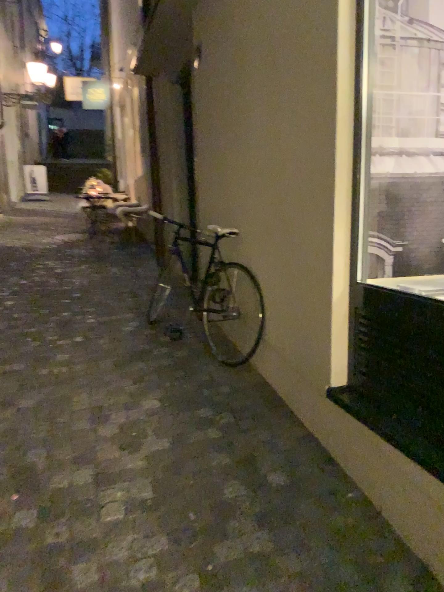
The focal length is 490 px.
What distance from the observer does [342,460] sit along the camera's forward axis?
2023mm

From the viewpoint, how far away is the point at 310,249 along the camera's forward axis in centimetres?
213

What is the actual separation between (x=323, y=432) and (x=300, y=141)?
129cm

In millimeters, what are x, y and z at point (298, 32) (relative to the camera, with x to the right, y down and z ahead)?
(337, -1122, 2139)

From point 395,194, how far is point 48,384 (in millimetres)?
2194

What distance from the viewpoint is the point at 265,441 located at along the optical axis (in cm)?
229

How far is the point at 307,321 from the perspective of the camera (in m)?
2.22

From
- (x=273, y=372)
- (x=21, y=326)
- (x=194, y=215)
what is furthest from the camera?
(x=194, y=215)

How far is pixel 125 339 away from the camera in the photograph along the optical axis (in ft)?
11.9

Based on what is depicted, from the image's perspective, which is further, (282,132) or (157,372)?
(157,372)

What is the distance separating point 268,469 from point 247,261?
1.29 m

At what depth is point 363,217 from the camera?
6.54ft

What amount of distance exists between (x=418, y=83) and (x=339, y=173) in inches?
21.0

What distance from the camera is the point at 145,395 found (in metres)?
2.79

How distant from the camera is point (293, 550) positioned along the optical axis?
65.2 inches

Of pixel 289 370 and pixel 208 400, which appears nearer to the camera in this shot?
pixel 289 370

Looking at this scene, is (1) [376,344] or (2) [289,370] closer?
(1) [376,344]

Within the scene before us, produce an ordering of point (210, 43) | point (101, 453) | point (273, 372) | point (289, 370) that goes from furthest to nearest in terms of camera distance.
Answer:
1. point (210, 43)
2. point (273, 372)
3. point (289, 370)
4. point (101, 453)

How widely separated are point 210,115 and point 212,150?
248mm

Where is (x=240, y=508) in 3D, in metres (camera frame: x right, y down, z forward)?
(0.07, 0.83, 1.86)

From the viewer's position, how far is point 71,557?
165 centimetres

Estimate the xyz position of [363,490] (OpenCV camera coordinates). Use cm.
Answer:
(54, 76, 187)

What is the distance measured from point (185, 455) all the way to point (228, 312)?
1160mm
